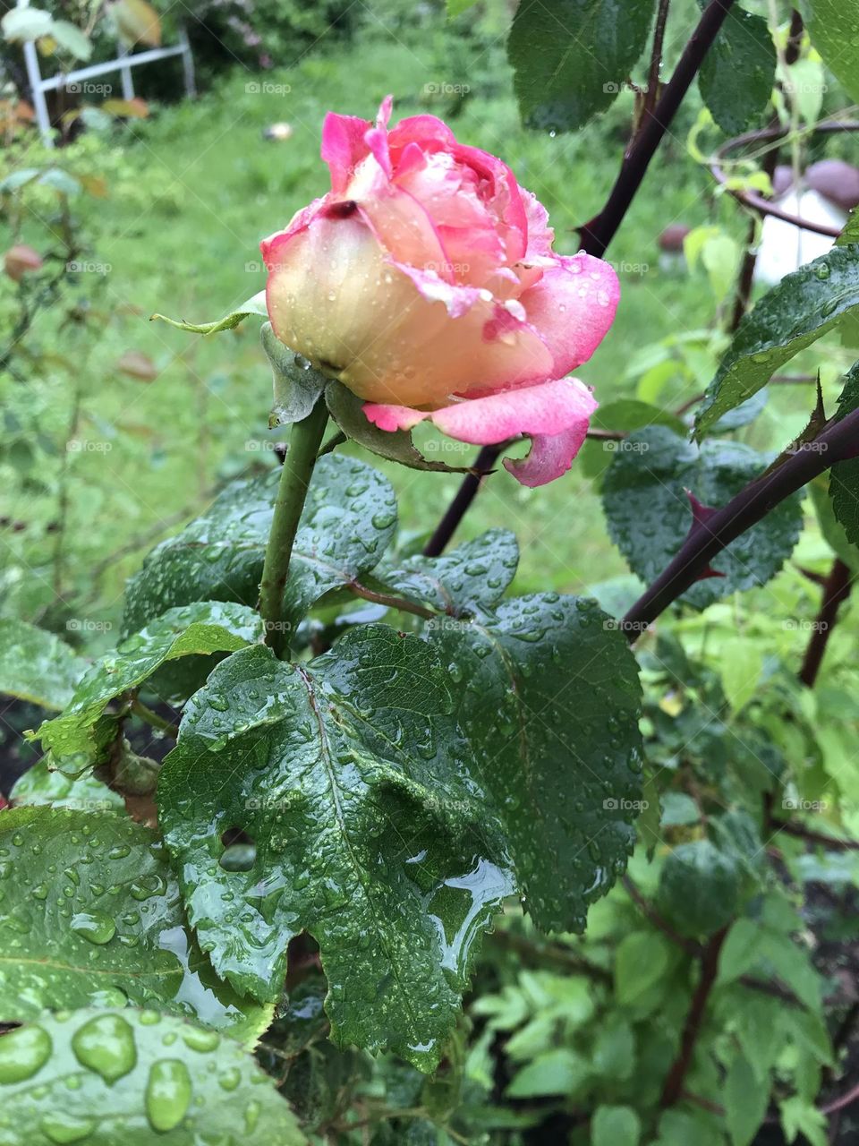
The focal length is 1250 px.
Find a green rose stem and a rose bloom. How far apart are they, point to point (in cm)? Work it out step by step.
Green rose stem: at (287, 520), depth ≈ 21.7 cm
Rose bloom: at (440, 293), depth ≈ 18.3 cm
Offset in the image plane ≈ 4.1 cm
Depth offset = 21.7 − 18.3 = 3.4 cm
Total distance = √(offset in the image plane² + depth offset²) = √(4.1² + 3.4²) = 5.3 cm
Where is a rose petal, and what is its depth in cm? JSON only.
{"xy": [511, 420], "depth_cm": 18.7}
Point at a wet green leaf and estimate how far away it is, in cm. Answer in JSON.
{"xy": [339, 832], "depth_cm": 19.6}
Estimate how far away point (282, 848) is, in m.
0.20
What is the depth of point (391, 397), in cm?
19.7
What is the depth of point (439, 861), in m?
0.21
